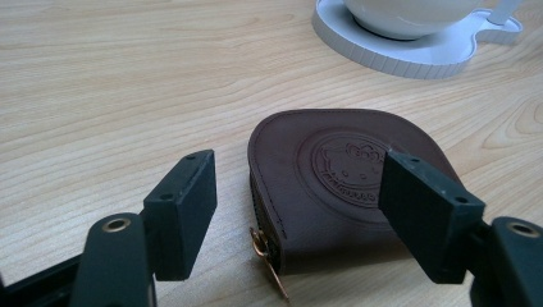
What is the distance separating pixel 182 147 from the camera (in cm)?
16.9

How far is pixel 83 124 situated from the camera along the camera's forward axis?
0.559 feet

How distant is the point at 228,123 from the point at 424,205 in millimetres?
135

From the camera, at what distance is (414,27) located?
243 mm

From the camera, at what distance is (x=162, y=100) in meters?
0.193

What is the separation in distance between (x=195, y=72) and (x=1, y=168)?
0.131m

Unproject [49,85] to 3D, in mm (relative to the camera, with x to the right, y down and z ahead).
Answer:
(-152, -47, 189)

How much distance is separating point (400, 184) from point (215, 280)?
0.088 metres

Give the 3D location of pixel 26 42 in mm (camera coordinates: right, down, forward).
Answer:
(-191, -87, 215)

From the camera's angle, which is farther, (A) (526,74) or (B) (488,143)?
(A) (526,74)

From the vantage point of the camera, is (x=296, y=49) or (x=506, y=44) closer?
(x=296, y=49)

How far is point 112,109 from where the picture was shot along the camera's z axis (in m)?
0.182

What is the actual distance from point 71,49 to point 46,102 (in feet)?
0.213

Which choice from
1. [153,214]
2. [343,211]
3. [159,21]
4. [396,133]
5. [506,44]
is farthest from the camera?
[506,44]

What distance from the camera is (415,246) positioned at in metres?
0.081

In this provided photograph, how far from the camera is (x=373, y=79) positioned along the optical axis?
242 mm

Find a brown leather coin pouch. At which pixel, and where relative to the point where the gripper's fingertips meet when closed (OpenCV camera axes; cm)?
[346, 186], offset (2.5, 0.8, 1.6)

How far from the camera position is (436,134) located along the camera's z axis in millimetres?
204
